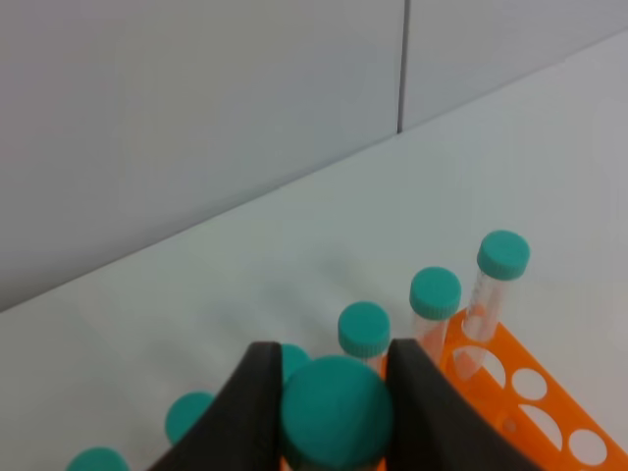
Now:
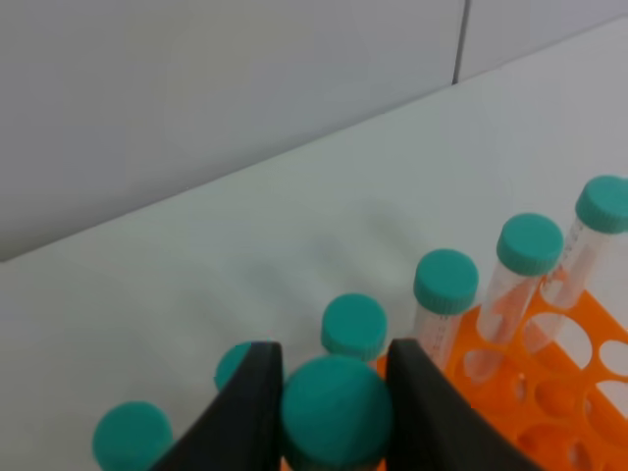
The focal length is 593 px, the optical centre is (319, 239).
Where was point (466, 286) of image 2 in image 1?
[377, 333]
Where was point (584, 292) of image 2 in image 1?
[498, 326]
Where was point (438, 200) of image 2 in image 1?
[382, 242]
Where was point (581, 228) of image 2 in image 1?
[483, 275]
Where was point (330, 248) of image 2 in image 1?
[284, 292]
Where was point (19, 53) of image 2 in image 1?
out of view
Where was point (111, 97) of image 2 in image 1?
[76, 168]
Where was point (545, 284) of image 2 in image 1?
[464, 320]
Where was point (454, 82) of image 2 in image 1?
[399, 131]
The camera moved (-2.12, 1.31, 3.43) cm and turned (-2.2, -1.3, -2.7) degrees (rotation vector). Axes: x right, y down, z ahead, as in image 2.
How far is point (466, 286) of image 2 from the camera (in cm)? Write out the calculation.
Match in image 1: (377, 333)
Lens distortion: small
Corrected for the turn = (377, 333) rotated by (2.2, 1.3, 2.7) degrees = (386, 313)
Parallax in x = 386 - 466 = -80 px
Pixels from centre = 386 - 319 = 67 px
Depth = (focal length * move right - pixels from centre * move ahead) / parallax = (593 * (-2.12) - 67 * 3.43) / (-80) = (-1257.16 - 229.81) / (-80) = -1486.97 / (-80) = 18.6 cm
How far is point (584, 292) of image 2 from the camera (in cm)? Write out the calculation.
Match in image 1: (498, 326)
Lens distortion: small
Corrected for the turn = (498, 326) rotated by (2.2, 1.3, 2.7) degrees = (508, 312)
Parallax in x = 508 - 584 = -76 px
Pixels from centre = 508 - 319 = 189 px
Depth = (focal length * move right - pixels from centre * move ahead) / parallax = (593 * (-2.12) - 189 * 3.43) / (-76) = (-1257.16 - 648.27) / (-76) = -1905.43 / (-76) = 25.1 cm
